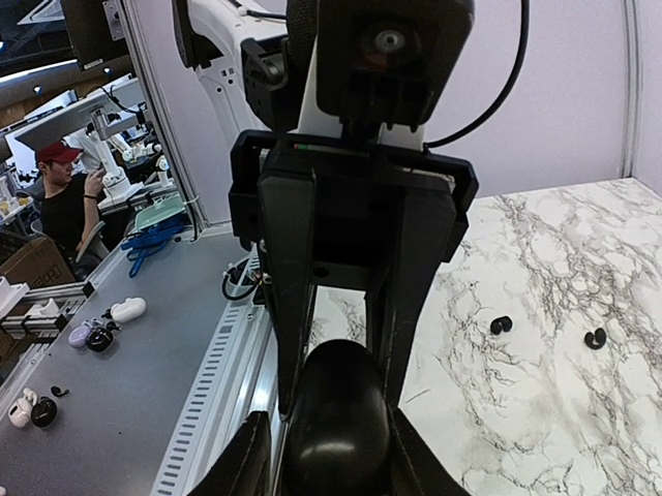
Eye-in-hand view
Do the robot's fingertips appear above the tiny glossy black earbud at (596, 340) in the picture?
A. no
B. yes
A. no
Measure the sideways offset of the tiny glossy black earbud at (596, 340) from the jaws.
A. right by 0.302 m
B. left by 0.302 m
A. right by 0.302 m
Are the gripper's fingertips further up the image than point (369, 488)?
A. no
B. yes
B. yes
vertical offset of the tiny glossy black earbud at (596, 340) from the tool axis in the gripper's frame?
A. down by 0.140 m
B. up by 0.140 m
A. down by 0.140 m
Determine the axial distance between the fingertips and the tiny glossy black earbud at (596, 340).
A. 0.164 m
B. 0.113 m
A. 0.164 m
